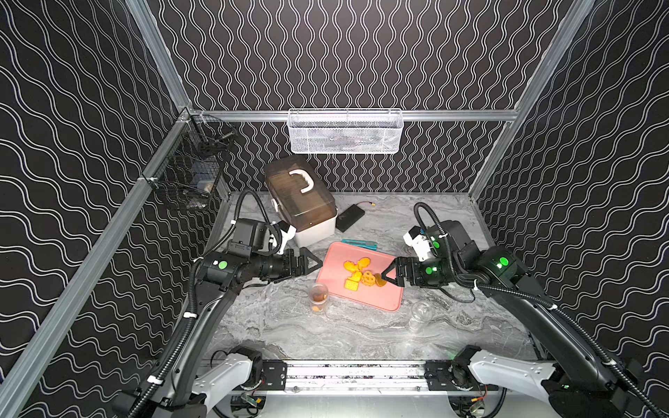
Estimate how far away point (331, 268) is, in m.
0.98
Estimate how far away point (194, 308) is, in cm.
43.3
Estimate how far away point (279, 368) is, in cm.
77.3
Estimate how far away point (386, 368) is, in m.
0.79
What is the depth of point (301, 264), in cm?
59.2
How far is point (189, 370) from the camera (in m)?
0.46
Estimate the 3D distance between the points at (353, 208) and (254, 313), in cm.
57.3
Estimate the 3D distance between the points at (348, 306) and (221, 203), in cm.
79.2
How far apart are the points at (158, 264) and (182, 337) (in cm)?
50.2
